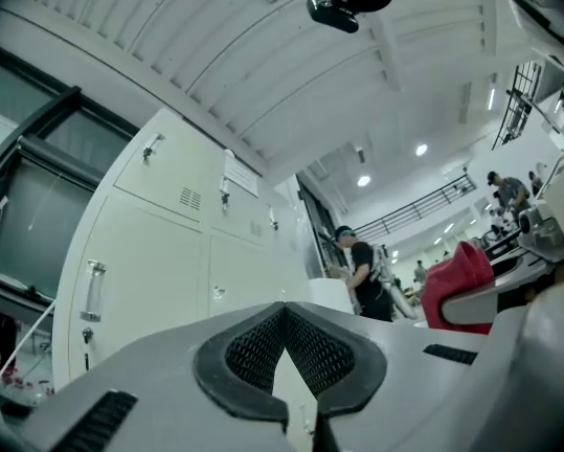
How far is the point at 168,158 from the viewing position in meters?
0.420

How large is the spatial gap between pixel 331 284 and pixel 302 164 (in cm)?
138.2

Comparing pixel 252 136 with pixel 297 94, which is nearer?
pixel 297 94

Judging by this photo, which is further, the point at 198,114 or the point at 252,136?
the point at 252,136

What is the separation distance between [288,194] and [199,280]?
89.15 inches

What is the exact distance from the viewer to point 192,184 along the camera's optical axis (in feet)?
1.526

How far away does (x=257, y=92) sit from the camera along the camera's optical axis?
1246 millimetres

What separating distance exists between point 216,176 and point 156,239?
352 millimetres

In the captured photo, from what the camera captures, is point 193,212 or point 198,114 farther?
point 198,114

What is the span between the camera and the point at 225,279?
0.429 metres

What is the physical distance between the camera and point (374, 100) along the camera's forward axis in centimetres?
133.7

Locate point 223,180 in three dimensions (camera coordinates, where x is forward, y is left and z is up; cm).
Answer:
(60.7, 23.7, 18.5)

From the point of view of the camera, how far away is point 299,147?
5.605ft

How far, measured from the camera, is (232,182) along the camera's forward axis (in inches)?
25.80

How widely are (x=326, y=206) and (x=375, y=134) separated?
304.2 cm

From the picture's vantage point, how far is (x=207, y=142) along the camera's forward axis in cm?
61.4

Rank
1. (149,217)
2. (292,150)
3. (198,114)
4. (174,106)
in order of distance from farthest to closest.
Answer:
(292,150)
(198,114)
(174,106)
(149,217)

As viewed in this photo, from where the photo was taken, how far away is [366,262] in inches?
51.63

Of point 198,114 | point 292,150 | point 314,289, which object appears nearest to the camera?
point 314,289

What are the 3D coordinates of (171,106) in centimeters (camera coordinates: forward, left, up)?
(100.1, 95.2, 103.4)

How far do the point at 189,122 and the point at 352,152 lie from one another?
4335 millimetres

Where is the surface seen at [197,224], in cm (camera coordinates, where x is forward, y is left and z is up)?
(42.8, 24.6, 0.4)

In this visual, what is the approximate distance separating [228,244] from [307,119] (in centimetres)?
169.2
